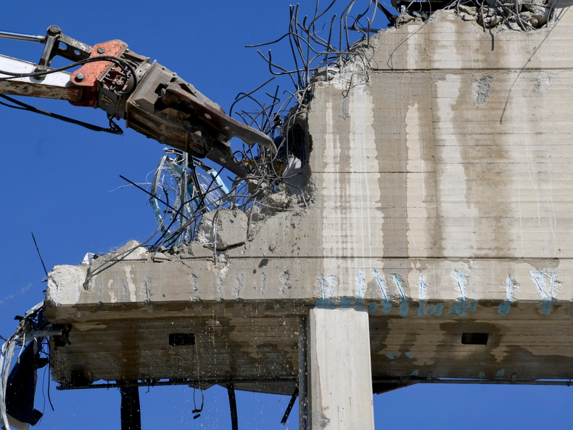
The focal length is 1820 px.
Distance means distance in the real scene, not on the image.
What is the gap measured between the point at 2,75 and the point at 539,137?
556 centimetres

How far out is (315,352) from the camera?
17.1m

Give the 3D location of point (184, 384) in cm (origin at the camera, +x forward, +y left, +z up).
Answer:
(2200, 124, -204)

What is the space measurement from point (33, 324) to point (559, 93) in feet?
19.7

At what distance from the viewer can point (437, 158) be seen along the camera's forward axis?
18388mm

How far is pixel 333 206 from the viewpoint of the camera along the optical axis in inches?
709

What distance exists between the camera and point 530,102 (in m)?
18.9

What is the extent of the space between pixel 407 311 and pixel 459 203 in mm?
1249

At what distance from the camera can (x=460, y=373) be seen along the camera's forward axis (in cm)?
2142

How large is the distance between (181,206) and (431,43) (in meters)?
3.18

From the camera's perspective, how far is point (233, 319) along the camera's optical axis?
1861cm

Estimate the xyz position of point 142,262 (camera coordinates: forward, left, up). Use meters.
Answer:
(17.86, 1.41, -0.47)

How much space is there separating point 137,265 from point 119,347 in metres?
2.67

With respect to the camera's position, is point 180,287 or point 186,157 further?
point 186,157

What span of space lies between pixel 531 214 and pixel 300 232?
2285mm

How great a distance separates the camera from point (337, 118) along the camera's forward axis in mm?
18827

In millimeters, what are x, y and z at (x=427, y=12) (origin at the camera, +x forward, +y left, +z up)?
(20700, -1596, 2297)

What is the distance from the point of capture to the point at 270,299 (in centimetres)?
1747

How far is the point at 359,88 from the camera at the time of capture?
19.1 m

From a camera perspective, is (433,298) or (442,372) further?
(442,372)
